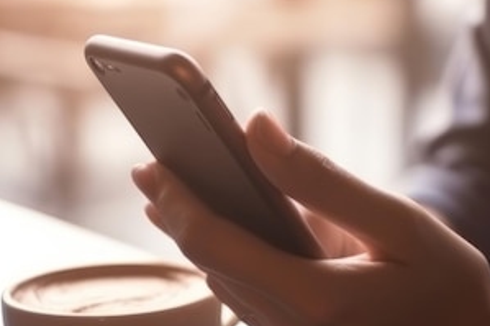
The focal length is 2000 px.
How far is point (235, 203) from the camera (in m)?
0.874
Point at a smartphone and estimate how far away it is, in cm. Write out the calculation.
Position in the image: (195, 136)
Endpoints: (100, 35), (307, 256)
Size in pixels = sqrt((307 - 100)^2 + (256 - 35)^2) = 303 px
True size ≈ 13.0 cm
Depth = focal length * true size / size in pixels = 2000 * 13.0 / 303 = 85.8 cm
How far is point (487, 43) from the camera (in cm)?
138.5
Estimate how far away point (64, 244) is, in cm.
133.5
